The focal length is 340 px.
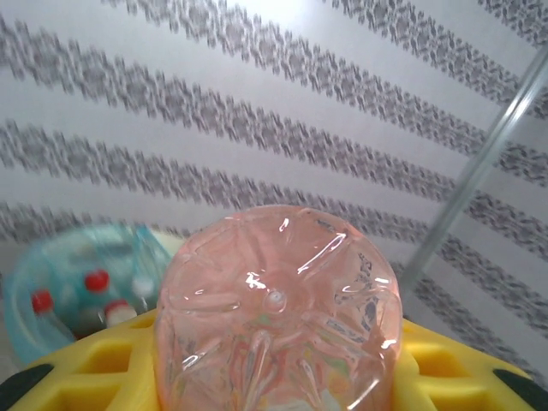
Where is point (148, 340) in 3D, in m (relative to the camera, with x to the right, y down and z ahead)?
(-0.026, 0.029, 0.073)

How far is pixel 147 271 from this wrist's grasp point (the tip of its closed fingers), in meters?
0.446

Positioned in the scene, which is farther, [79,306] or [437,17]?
[437,17]

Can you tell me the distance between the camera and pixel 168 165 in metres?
0.593

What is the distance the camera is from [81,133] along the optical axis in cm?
51.9

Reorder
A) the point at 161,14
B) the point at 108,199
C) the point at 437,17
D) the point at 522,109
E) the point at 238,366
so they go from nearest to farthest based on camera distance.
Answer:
1. the point at 238,366
2. the point at 161,14
3. the point at 108,199
4. the point at 437,17
5. the point at 522,109

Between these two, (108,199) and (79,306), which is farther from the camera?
(108,199)

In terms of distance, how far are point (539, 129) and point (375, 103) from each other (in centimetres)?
40.8

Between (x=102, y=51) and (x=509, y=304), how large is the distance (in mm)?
940

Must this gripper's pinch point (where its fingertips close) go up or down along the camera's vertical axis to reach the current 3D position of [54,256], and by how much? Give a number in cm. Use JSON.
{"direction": "down", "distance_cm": 2.3}

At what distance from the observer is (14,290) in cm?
31.9

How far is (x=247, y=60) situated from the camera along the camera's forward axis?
21.87 inches

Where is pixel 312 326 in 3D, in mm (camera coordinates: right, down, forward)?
(9, 24, 67)

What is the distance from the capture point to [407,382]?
0.193ft

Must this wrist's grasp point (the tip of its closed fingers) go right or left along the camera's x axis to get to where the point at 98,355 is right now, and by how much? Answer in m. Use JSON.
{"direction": "left", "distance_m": 0.035}

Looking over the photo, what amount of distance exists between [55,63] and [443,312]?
3.252 feet

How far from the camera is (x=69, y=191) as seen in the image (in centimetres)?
55.4

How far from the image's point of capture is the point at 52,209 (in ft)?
1.830

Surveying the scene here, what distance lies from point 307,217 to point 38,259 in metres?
0.398

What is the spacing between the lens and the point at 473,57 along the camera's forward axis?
2.334 ft

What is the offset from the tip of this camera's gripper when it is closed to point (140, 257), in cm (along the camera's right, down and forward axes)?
(-18.8, 3.8, 40.0)

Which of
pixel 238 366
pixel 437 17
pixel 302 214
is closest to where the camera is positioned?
pixel 238 366

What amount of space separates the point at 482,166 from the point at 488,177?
3.1 cm

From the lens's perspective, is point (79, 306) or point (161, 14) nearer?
point (79, 306)

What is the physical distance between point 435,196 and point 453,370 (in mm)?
910

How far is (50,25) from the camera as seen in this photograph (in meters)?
0.443

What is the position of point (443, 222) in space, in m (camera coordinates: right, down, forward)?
(0.478, 0.038, 0.910)
